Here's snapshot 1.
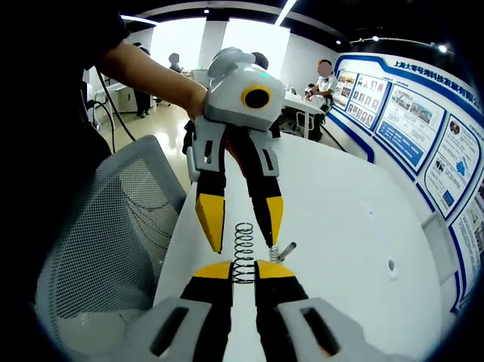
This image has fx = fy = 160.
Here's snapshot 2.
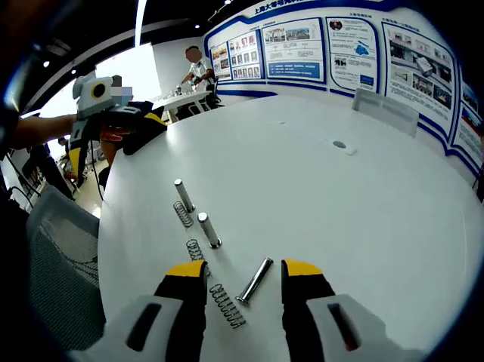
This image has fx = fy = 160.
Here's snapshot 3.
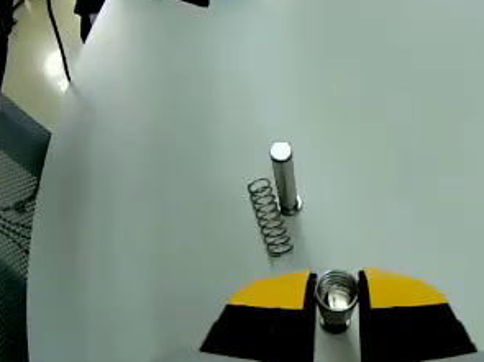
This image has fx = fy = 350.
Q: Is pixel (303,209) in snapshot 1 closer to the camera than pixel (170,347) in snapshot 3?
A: no
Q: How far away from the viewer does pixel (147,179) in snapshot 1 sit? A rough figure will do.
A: around 27 centimeters
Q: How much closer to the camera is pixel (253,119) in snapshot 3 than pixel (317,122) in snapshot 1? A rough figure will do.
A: 191 centimeters
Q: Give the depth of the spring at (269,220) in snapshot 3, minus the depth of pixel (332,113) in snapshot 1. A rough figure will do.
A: -314 centimeters
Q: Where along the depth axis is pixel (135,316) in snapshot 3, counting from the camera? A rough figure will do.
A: around 20 centimeters
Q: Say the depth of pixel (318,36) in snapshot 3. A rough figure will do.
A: around 33 centimeters
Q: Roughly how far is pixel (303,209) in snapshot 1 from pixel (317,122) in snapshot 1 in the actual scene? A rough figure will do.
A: around 231 centimeters
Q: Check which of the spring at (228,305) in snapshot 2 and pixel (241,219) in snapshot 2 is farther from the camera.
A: pixel (241,219) in snapshot 2
